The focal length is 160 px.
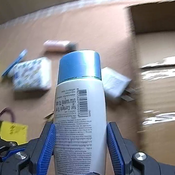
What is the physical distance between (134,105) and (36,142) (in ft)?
0.537

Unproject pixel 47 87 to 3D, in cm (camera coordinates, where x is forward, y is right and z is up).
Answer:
(27.4, -7.3, -0.1)

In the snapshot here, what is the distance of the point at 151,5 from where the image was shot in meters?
0.213

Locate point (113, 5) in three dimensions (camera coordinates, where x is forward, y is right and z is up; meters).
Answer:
(0.330, 0.064, 0.192)

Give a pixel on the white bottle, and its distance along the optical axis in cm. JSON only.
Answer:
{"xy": [80, 113], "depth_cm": 11.1}

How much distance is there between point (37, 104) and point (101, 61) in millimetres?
140

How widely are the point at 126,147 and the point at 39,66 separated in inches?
8.72

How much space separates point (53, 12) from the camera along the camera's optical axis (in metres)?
0.401

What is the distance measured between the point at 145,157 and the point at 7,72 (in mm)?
360

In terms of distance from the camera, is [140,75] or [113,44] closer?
[140,75]

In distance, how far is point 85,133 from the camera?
10.7 centimetres

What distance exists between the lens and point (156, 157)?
174mm

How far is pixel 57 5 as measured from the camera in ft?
1.355

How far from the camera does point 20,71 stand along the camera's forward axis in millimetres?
278

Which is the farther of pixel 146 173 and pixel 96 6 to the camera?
pixel 96 6

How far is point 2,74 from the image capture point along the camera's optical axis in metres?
0.320

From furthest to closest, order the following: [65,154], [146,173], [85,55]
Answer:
[85,55] → [65,154] → [146,173]

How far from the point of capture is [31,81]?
26.7 cm
